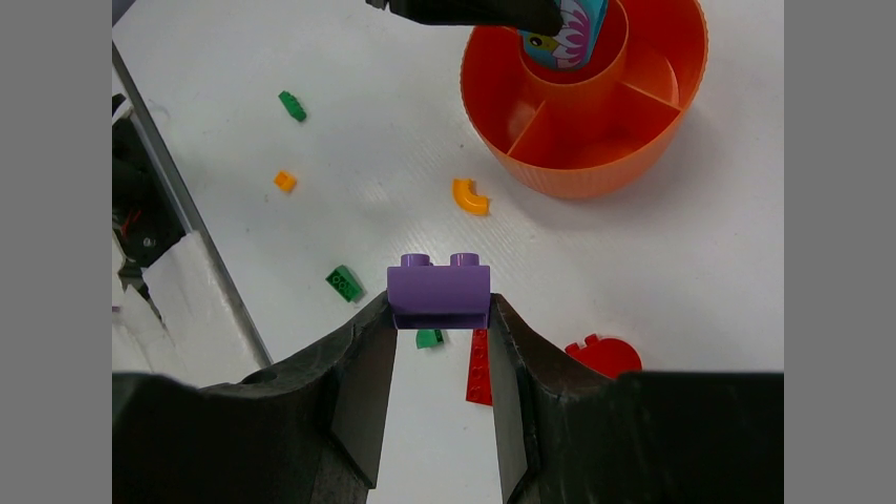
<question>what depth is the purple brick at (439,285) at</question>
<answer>Approximately 124 mm.</answer>
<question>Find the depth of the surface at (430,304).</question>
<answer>Approximately 126 mm.</answer>
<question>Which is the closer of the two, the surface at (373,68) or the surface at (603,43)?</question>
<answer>The surface at (603,43).</answer>
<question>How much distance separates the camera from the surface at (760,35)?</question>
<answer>Approximately 308 mm.</answer>
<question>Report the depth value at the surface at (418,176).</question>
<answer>Approximately 387 mm.</answer>
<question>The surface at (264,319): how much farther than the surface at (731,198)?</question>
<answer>Approximately 123 mm.</answer>
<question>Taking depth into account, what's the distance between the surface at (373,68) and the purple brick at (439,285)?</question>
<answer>Approximately 362 mm.</answer>
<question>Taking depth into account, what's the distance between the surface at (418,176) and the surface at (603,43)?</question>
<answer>Approximately 198 mm.</answer>
